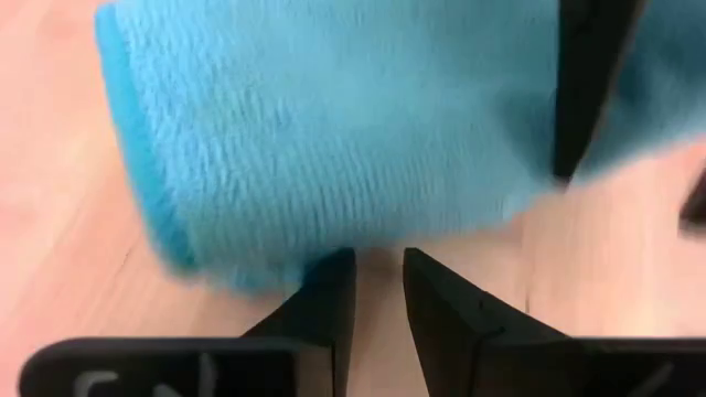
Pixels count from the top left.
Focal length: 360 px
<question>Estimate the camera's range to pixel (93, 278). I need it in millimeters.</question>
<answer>106 millimetres</answer>
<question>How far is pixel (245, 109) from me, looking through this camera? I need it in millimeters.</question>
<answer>89 millimetres</answer>
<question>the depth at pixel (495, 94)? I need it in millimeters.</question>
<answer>91 millimetres</answer>
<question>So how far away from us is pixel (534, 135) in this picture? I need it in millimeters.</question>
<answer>93 millimetres</answer>
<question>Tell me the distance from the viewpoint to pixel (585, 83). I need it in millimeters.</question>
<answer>81 millimetres</answer>
